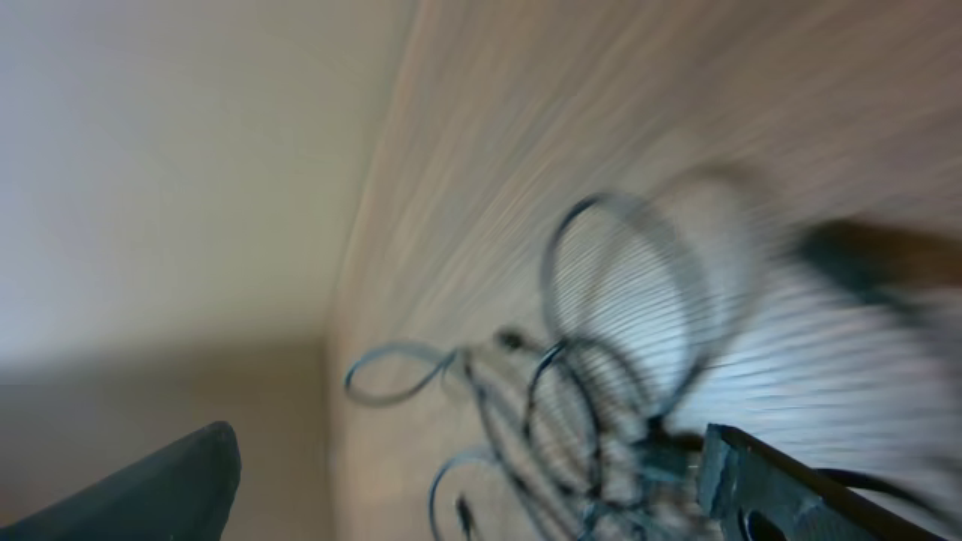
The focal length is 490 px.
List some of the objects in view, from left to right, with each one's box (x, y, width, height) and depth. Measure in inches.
- black cable: [344, 194, 390, 347]; 9.2 in
- black cable: [816, 469, 146, 67]; 4.5 in

